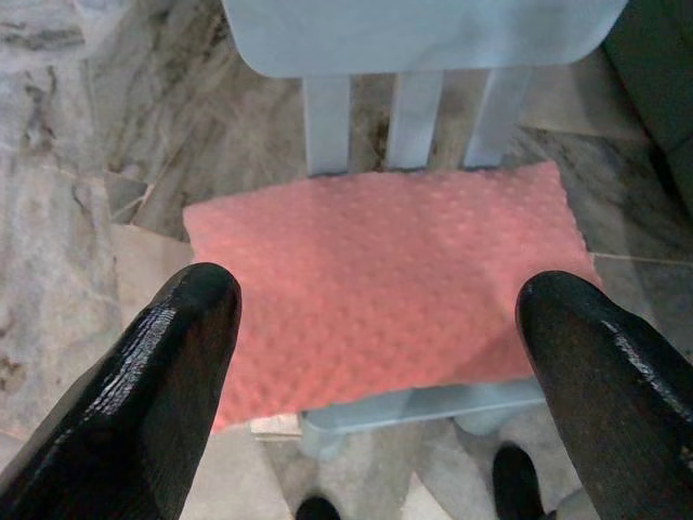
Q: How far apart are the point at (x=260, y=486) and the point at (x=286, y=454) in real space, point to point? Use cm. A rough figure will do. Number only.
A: 6
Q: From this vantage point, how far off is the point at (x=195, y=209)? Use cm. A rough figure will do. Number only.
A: 45
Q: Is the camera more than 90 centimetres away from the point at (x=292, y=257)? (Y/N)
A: N
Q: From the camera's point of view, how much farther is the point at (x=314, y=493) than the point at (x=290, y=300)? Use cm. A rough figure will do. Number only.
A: 27
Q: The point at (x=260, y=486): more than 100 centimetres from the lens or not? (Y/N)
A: N
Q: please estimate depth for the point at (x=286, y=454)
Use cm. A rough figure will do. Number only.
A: 67
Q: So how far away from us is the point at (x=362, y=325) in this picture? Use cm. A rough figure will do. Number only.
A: 38
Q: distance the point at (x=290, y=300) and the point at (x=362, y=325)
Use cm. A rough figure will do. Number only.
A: 7
